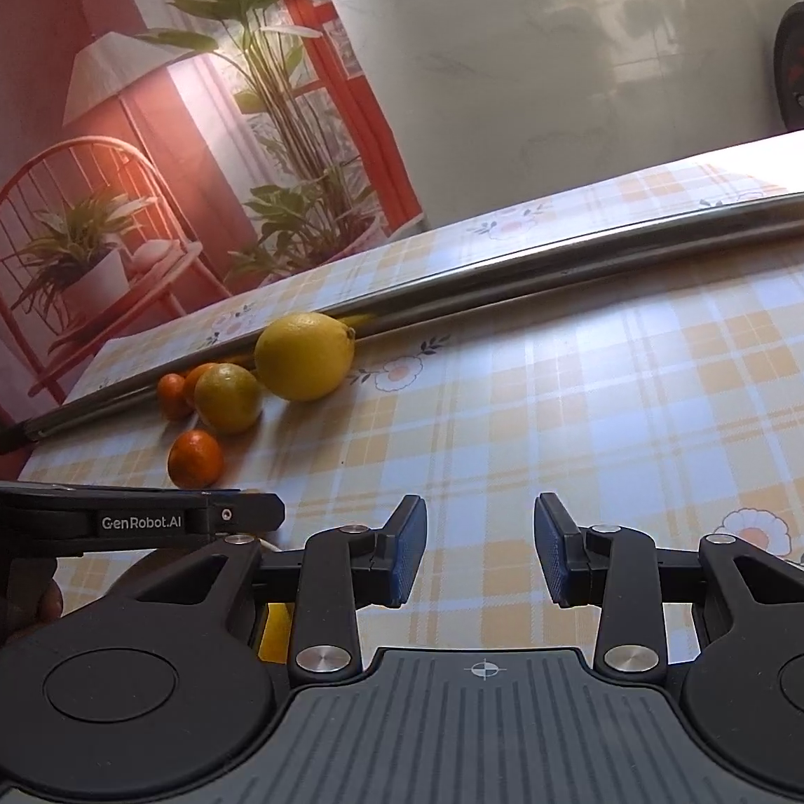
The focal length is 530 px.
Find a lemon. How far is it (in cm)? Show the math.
Location: (305, 352)
Endpoints: (304, 312), (304, 401)
Size in the image = 401 - 312 = 89 px
Real size ~ 5.4 cm
Depth = focal length * real size / size in the image = 530 * 5.4 / 89 = 32.2 cm
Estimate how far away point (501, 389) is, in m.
0.28
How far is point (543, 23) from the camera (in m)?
1.07
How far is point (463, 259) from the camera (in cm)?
39.2
